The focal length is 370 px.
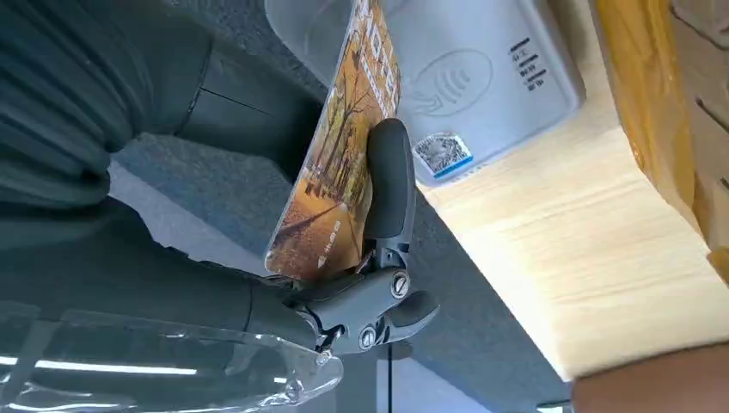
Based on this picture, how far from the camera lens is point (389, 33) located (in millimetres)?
138

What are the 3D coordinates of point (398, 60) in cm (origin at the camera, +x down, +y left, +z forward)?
(-5.9, -1.3, 14.6)

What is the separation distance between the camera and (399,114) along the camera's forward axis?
0.17 meters

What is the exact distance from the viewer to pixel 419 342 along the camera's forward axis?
2.21m

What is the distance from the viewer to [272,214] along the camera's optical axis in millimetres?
1467

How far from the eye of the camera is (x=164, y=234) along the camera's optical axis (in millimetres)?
1544

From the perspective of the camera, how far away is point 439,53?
0.15 metres

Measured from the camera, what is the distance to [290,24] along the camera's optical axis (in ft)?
0.50

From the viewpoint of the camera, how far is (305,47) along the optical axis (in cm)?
16.0

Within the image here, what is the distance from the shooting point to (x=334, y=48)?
159mm
